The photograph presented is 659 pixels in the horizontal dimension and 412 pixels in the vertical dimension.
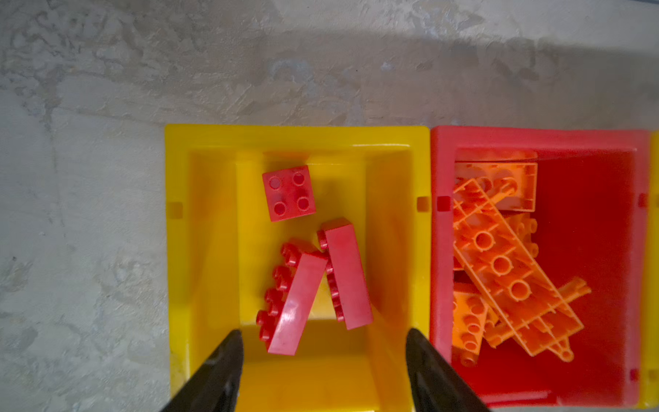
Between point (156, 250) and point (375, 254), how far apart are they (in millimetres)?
160

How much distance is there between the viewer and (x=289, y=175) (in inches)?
6.46

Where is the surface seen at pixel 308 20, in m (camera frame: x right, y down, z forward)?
(-0.016, -0.130, 0.180)

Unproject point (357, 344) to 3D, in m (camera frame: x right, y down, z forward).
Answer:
(0.021, 0.100, 0.195)

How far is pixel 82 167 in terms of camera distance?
6.65 inches

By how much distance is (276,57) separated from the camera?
0.587 feet

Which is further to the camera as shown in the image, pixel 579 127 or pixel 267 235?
pixel 579 127

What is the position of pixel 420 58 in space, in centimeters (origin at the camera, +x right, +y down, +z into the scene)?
(7.1, -10.9, 19.2)

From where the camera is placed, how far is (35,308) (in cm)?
17.2

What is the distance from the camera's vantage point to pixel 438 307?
0.122 m

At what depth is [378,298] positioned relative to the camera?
166mm

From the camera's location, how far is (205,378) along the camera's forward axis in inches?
2.66

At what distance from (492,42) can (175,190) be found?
24.9cm

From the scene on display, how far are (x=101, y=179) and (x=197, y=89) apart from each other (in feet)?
0.299

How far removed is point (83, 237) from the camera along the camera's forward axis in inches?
6.79

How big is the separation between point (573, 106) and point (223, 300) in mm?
310

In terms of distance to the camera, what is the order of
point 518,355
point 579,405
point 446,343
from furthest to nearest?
1. point 518,355
2. point 579,405
3. point 446,343

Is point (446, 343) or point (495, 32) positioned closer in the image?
point (446, 343)

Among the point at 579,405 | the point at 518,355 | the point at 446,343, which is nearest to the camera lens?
the point at 446,343

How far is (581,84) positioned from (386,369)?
0.876 feet

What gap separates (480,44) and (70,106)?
31.0cm

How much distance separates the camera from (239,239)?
0.183 m

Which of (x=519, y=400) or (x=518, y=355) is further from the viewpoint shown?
(x=518, y=355)
